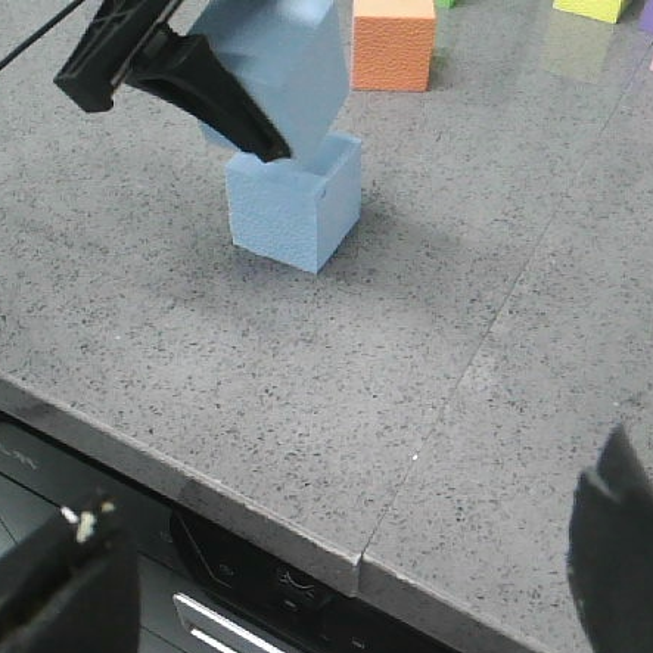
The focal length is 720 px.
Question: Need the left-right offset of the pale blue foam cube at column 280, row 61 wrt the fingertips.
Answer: Approximately 3 cm to the left.

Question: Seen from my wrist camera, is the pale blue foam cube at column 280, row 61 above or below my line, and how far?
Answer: It's 7 cm up.

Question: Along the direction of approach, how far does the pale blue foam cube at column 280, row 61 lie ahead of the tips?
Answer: About 26 cm along the axis.

